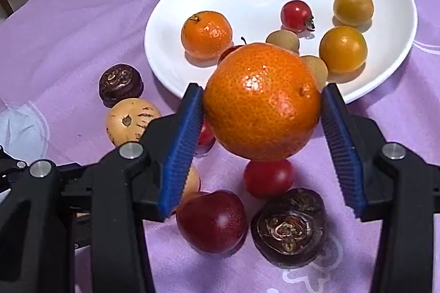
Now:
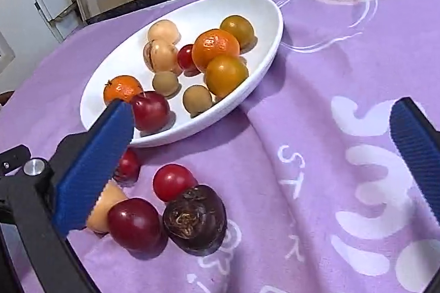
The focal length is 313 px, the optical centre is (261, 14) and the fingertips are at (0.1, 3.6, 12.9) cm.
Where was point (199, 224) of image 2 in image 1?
[304, 240]
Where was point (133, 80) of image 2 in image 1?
[225, 21]
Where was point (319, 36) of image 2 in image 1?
out of view
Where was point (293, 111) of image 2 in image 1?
[415, 122]
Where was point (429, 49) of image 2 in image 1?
out of view
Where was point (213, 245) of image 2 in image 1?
[307, 261]
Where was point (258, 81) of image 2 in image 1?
[388, 77]
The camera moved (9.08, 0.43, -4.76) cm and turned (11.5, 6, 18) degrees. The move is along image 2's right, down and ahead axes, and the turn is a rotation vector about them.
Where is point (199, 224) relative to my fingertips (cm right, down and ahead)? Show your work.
In image 1: (304, 240)
Lens distortion: too large to triangulate
Depth ≈ 16.3 cm
Right of the camera ≈ -3.9 cm
Down from the camera ≈ 13.4 cm
From the fingertips = (right, down, depth) - fingertips = (-3.9, 13.4, 16.3) - (0.1, 3.6, 12.9) = (-4.0, 9.8, 3.4) cm
Between the fingers? no
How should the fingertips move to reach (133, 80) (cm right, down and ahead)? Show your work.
In image 1: (225, 21)
Lens distortion: too large to triangulate
Depth ≈ 31.2 cm
Right of the camera ≈ -13.9 cm
Down from the camera ≈ 7.2 cm
From the fingertips = (right, down, depth) - fingertips = (-13.9, 7.2, 31.2) - (0.1, 3.6, 12.9) = (-14.0, 3.6, 18.3) cm
Between the fingers? no
